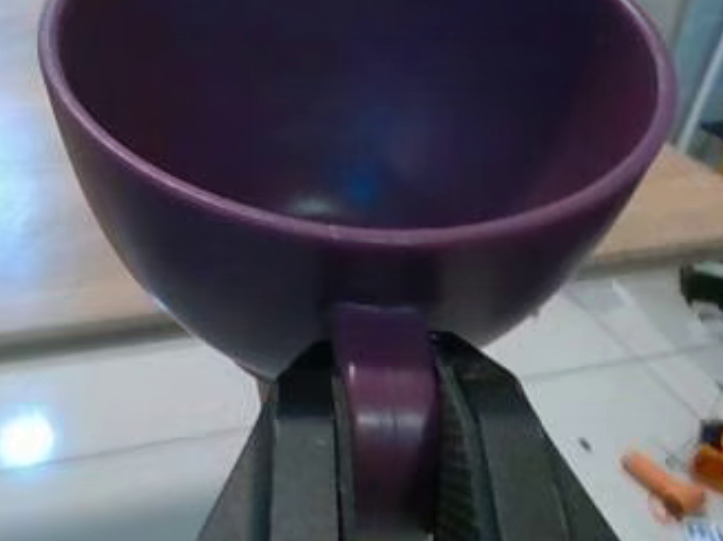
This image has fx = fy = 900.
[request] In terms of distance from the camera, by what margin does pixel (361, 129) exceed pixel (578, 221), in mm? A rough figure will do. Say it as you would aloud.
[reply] seventy millimetres
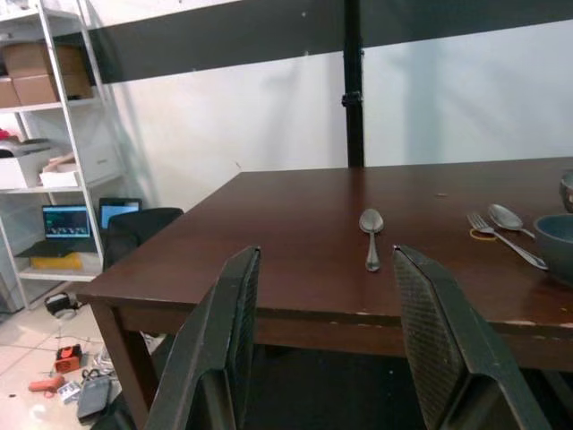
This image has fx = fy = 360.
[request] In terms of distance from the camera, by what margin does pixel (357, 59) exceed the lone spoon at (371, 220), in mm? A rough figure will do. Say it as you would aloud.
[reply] four hundred thirty-two millimetres
